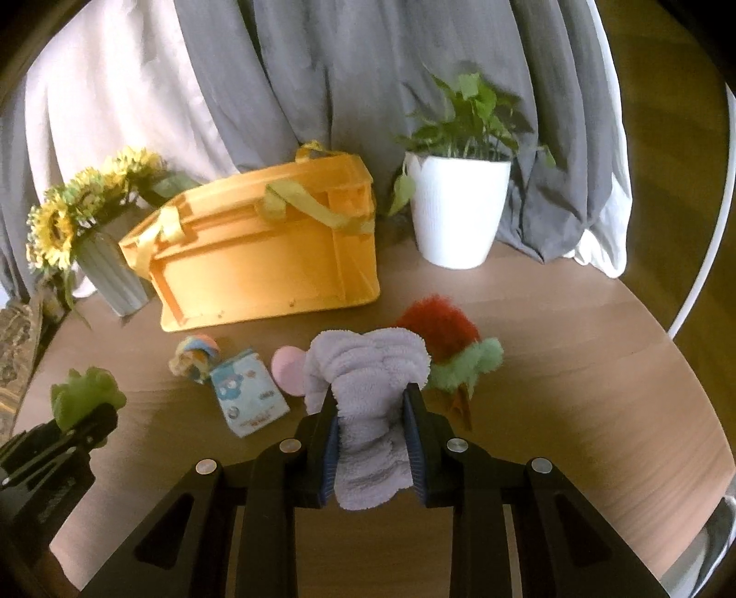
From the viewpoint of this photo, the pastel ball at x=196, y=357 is 9.0 inches away.
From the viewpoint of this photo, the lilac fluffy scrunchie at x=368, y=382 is 4.4 inches away.
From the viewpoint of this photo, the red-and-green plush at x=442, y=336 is 8.7 inches away.
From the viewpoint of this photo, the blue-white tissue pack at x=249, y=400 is 8.0 inches away.
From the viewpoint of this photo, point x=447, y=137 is 10.6 inches away.
